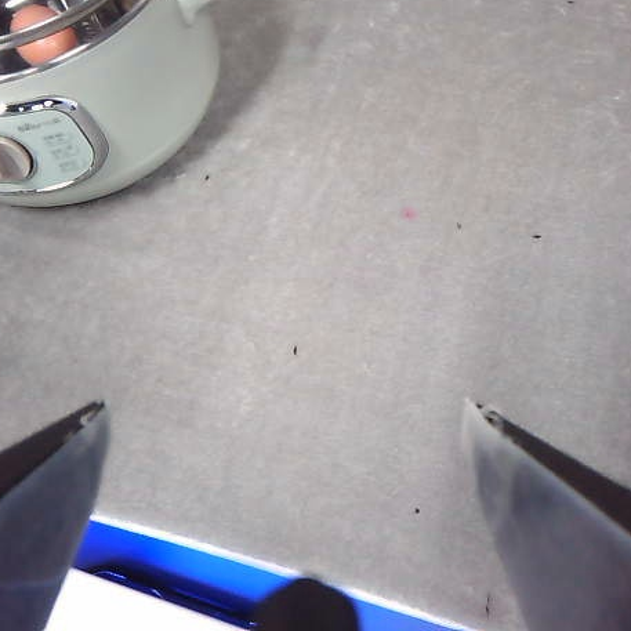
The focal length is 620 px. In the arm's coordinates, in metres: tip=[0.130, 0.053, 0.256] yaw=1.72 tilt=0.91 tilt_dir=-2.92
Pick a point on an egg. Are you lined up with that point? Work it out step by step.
Egg: at (49, 50)
Where the gripper would land if lowered vertically: (332, 570)
Offset right in the image ≈ -0.154 m
Offset up in the image ≈ 0.261 m
Image right, in the arm's axes = (cos(yaw), sin(yaw)) = (cos(1.72), sin(1.72)) = (-0.149, 0.989)
Image up, in the arm's axes = (-sin(yaw), cos(yaw)) = (-0.989, -0.149)
Move = offset right × image right + offset up × image up = -0.154 × (-0.149, 0.989) + 0.261 × (-0.989, -0.149) = (-0.235, -0.191) m
Target = tip + move = (0.130, 0.053) + (-0.235, -0.191) = (-0.105, -0.138) m
Distance to move = √((-0.235)² + (-0.191)²) = 0.303 m
Lined up (within 0.02 m)? 0.303 ≥ 0.02, so no
